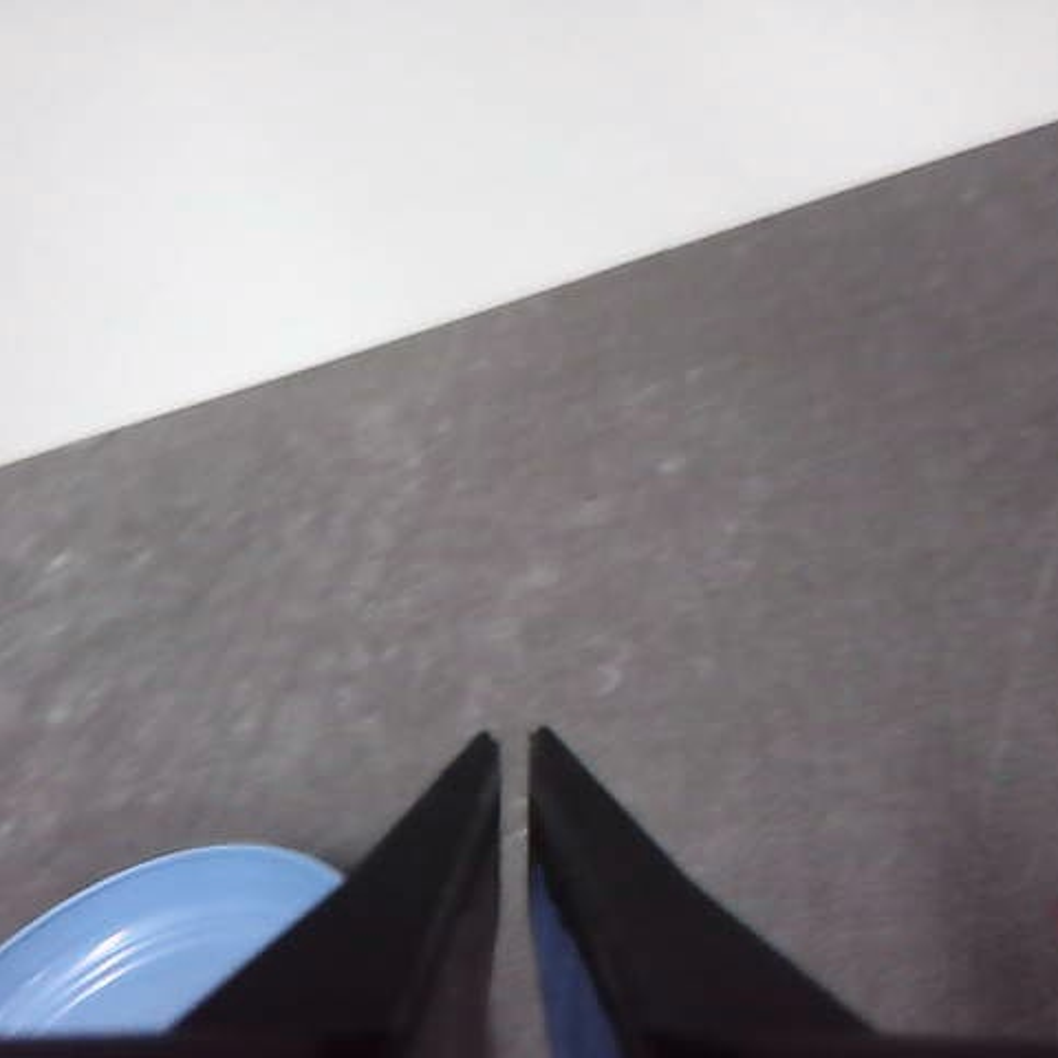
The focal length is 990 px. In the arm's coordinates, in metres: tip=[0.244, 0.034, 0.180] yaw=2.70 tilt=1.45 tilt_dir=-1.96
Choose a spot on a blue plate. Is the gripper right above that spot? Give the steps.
Blue plate: at (122, 957)
Going straight down, the gripper lands: below the picture
Error right in the picture ≈ -0.206 m
Error up in the picture ≈ 0.133 m
Picture right, in the arm's axes = (cos(yaw), sin(yaw)) = (cos(2.70), sin(2.70)) = (-0.904, 0.427)
Picture up, in the arm's axes = (-sin(yaw), cos(yaw)) = (-0.427, -0.904)
Move = error right × picture right + error up × picture up = -0.206 × (-0.904, 0.427) + 0.133 × (-0.427, -0.904) = (0.129, -0.208) m
Goal = tip + move = (0.244, 0.034) + (0.129, -0.208) = (0.373, -0.174) m
Length of the move = √(0.129² + (-0.208)²) = 0.245 m
Lined up (within 0.02 m)? 0.245 ≥ 0.02, so no
